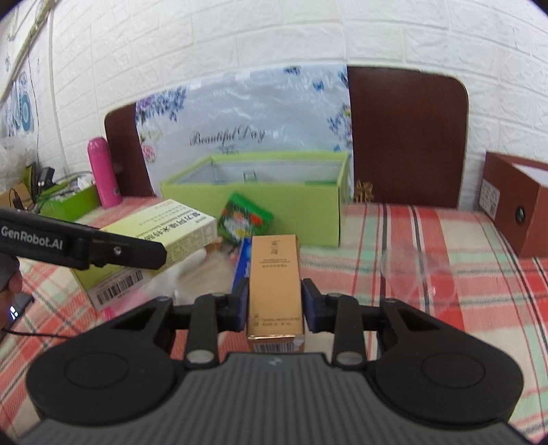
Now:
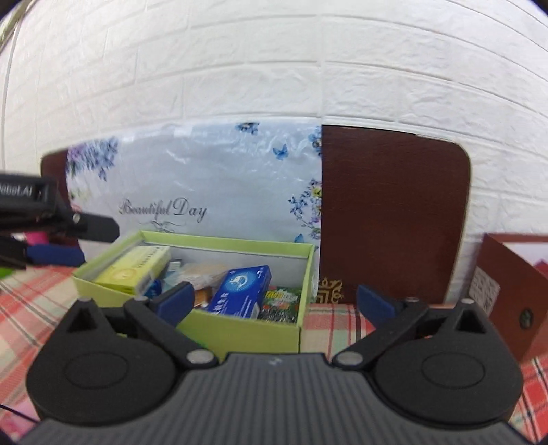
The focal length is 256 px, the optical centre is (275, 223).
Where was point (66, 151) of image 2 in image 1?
[133, 105]
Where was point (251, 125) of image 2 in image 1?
[295, 68]
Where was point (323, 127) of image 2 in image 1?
[348, 67]
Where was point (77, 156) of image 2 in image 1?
[146, 106]
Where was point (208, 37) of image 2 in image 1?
[252, 6]
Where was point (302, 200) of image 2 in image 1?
[337, 120]
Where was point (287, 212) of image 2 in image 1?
[327, 129]
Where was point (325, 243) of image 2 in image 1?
[356, 154]
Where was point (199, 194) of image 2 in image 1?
[258, 121]
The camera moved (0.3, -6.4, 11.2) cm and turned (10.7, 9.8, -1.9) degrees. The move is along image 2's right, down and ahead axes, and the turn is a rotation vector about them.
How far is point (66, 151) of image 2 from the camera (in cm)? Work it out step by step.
In image 1: (133, 105)
Lens distortion: too large to triangulate
Depth by eye ≈ 37.5 cm
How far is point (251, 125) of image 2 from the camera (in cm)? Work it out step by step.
In image 1: (295, 68)
Lens distortion: too large to triangulate
Depth by eye ≈ 30.4 cm
